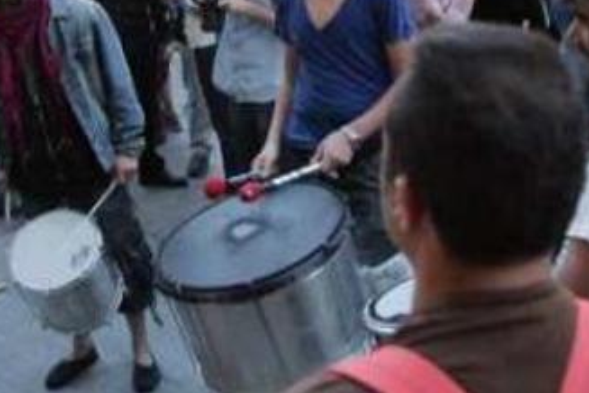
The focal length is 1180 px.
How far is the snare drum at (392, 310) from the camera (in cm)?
316.8
